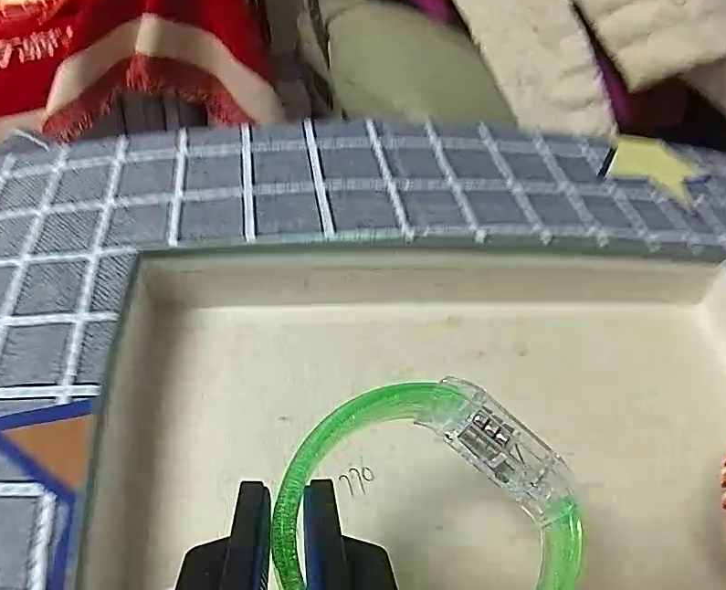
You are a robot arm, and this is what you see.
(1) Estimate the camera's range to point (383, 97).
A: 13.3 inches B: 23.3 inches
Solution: B
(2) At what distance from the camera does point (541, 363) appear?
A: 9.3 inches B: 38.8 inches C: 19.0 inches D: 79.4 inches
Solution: A
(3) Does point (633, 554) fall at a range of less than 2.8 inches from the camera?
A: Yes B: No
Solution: B
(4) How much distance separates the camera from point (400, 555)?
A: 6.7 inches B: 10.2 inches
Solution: A
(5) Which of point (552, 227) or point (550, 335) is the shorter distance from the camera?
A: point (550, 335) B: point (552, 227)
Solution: A
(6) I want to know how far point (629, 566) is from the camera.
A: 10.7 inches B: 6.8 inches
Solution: B
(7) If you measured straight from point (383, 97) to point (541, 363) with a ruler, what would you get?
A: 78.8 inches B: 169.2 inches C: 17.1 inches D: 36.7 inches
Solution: C
